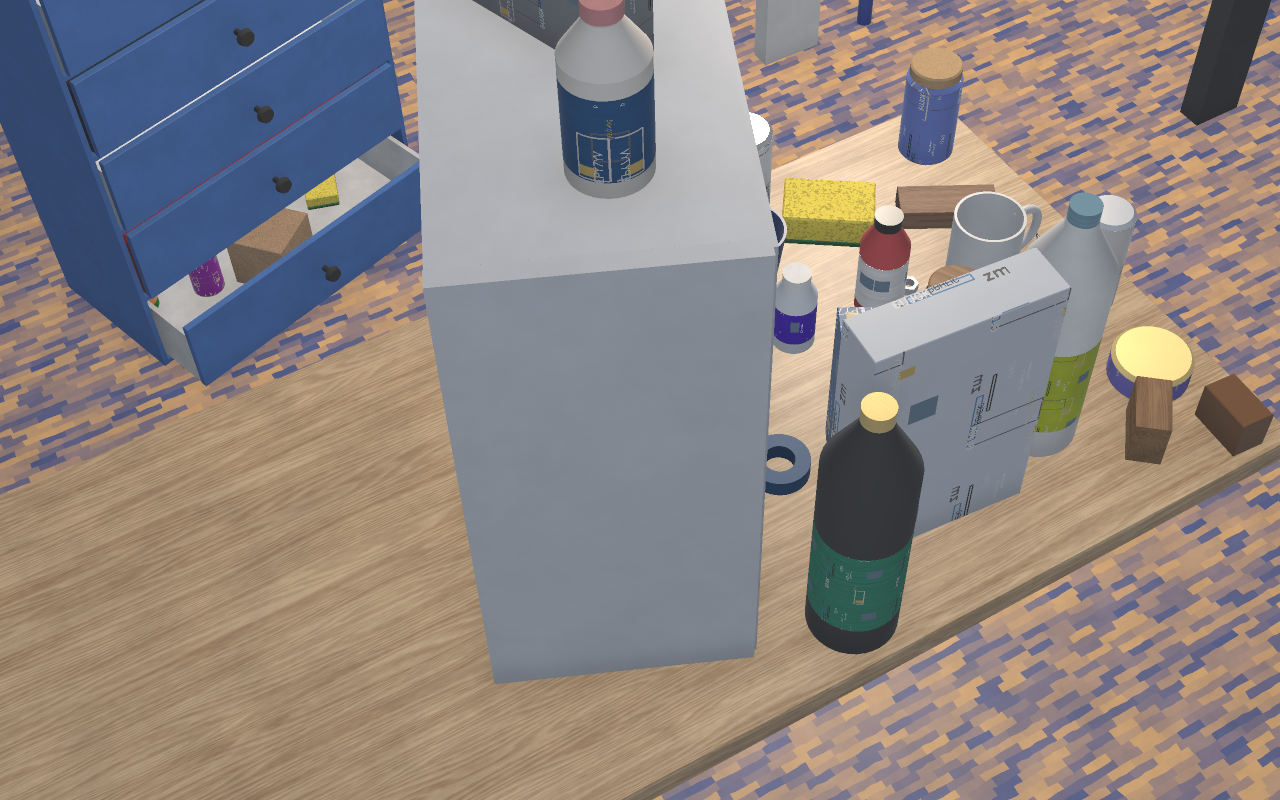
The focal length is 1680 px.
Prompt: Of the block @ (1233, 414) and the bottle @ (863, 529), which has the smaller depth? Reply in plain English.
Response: Comparing the block @ (1233, 414) and the bottle @ (863, 529), the smaller distance from the camera belongs to the bottle.

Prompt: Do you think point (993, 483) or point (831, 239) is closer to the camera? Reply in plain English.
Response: Of point (993, 483) and point (831, 239), the shallower in depth is point (993, 483).

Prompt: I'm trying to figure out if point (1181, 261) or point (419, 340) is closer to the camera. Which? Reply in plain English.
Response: Of point (1181, 261) and point (419, 340), the camera is closer to point (419, 340).

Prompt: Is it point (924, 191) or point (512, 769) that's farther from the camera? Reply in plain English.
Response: Between point (924, 191) and point (512, 769), the greater distance from the camera belongs to point (924, 191).

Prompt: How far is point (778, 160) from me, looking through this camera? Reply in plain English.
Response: Point (778, 160) is at a depth of 305 cm.

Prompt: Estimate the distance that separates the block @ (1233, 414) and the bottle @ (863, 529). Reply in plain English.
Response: The 3D distance between the block @ (1233, 414) and the bottle @ (863, 529) comes to 49 cm.

